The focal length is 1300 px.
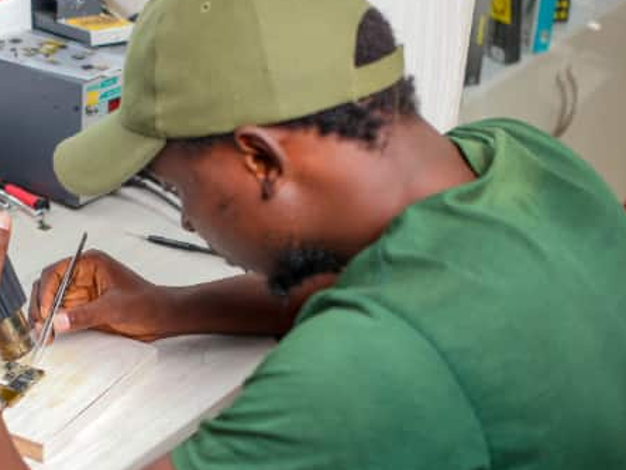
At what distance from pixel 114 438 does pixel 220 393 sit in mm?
144

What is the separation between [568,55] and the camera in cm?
282

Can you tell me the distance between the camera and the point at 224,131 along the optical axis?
3.47ft

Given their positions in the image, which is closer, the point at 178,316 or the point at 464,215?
the point at 464,215

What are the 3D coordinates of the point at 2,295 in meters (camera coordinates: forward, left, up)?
(1.34, 0.33, -0.06)

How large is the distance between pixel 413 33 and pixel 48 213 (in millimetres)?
545

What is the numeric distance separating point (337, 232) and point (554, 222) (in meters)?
0.17

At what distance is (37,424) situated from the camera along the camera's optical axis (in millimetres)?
1266

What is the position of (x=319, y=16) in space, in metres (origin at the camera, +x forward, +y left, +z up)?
(1.08, 0.00, 0.18)

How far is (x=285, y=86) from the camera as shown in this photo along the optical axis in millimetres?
1045

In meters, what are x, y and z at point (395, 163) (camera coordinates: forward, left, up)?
(1.09, -0.07, 0.06)

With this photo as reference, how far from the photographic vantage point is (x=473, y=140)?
3.96ft

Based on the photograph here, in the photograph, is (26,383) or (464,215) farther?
(26,383)

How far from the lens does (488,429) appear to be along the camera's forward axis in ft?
3.07

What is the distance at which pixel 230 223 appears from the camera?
1101 millimetres

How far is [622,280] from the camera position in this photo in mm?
1050

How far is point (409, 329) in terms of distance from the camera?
92 cm

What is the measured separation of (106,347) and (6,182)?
19.4 inches

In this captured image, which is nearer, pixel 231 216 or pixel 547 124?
pixel 231 216

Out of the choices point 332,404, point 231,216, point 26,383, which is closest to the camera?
point 332,404

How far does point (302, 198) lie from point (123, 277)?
1.44ft

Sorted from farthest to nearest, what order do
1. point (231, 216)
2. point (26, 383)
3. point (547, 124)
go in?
point (547, 124) → point (26, 383) → point (231, 216)

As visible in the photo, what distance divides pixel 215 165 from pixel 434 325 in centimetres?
26
